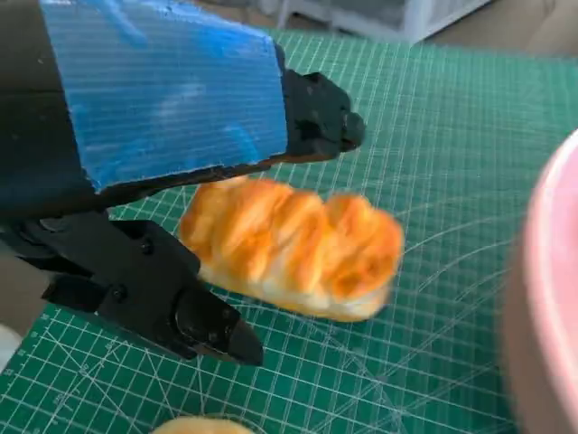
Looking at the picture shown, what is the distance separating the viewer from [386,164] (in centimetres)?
23.2

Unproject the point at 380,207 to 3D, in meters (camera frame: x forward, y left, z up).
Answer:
(0.214, -0.056, 0.007)

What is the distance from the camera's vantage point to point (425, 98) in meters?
0.264

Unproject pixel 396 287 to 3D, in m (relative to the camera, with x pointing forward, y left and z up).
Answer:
(0.187, -0.058, -0.036)

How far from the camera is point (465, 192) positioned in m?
0.216

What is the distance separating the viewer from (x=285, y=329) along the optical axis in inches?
7.04

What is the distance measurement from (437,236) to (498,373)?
74 mm

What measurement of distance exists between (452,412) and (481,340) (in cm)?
3.7

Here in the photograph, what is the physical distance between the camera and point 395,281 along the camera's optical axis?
7.40 inches

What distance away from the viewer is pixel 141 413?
0.163 metres

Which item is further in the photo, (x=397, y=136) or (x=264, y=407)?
(x=397, y=136)

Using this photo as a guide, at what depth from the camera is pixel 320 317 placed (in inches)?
7.09

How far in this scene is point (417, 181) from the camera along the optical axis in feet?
0.731

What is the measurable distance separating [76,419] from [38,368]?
36 millimetres

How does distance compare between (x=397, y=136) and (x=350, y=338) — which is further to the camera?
(x=397, y=136)

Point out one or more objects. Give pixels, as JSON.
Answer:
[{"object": "long golden bread", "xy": [293, 245]}]

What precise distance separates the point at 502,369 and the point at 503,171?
12.2cm

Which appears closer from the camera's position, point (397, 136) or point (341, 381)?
point (341, 381)
